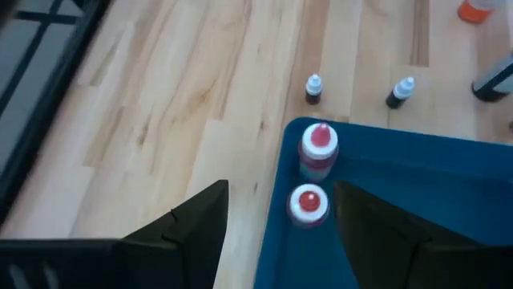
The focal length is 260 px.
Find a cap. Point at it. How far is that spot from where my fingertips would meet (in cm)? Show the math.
Where the fingertips would meet: at (282, 192), depth ~ 11.0 cm
Cap: at (314, 83), depth ~ 28.8 cm
Forward = object depth - fingertip depth = 28.8 - 11.0 = 17.8 cm
Right of the fingertips ~ 5.2 cm
Down from the fingertips ~ -8.9 cm
Total distance = sqrt(forward**2 + right**2 + down**2) = sqrt(17.8**2 + 5.2**2 + (-8.9)**2) = 20.6 cm
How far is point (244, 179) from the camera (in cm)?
30.6
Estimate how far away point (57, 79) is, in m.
0.38
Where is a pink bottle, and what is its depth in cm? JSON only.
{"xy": [319, 140], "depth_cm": 20.0}
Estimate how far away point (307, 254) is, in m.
0.27
